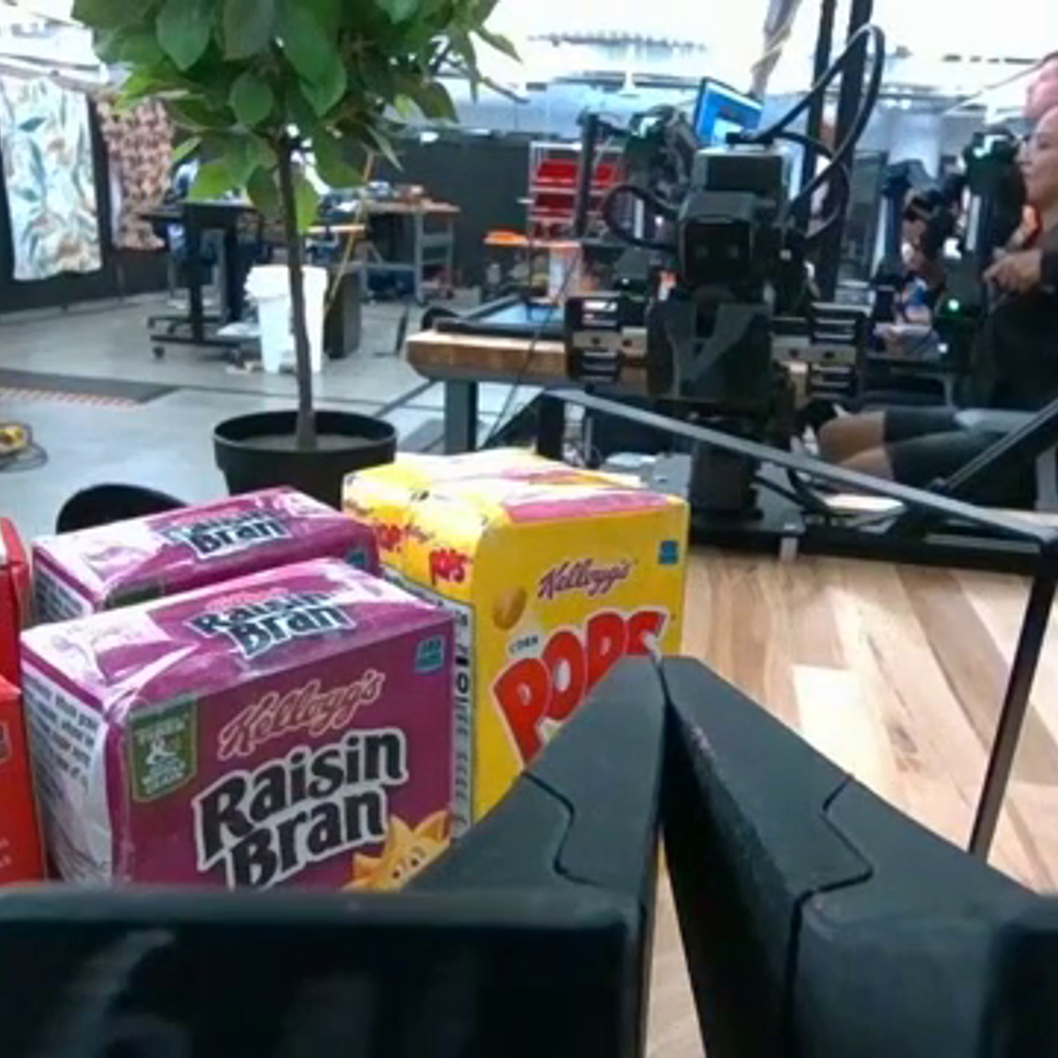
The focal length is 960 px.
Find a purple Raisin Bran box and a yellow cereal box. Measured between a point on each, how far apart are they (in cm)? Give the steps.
Purple Raisin Bran box: at (236, 703), depth ≈ 17.2 cm
Yellow cereal box: at (536, 545), depth ≈ 25.2 cm
Gap across the image ≈ 5.8 cm
Depth gap = 25.2 − 17.2 = 8.0 cm
Distance = √(gap across the image² + depth gap²) = √(5.8² + 8.0²) = 9.9 cm
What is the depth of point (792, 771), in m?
0.075
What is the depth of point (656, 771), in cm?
7.6
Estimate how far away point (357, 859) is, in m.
0.203
